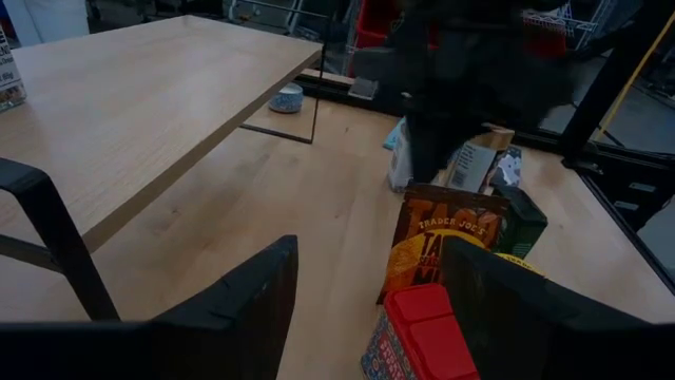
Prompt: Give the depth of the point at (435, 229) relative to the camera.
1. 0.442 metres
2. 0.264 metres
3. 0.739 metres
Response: 2

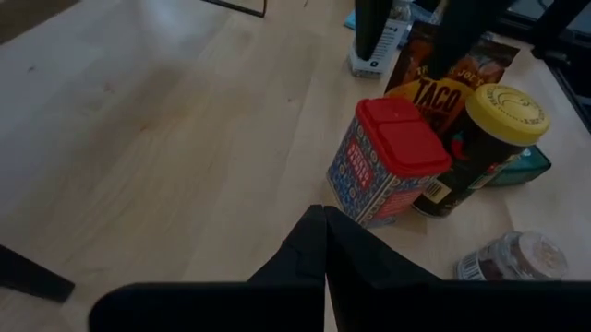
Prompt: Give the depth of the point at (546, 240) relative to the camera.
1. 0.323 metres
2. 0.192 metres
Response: 2

